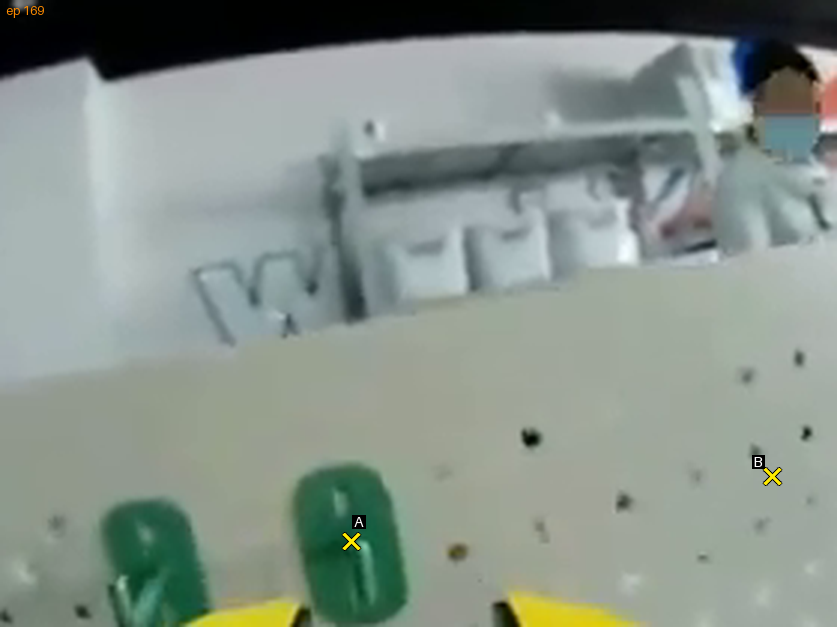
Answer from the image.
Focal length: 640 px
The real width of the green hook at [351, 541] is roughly 2.6 cm.
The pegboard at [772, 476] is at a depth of 17.7 cm.
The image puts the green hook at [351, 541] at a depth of 15.5 cm.
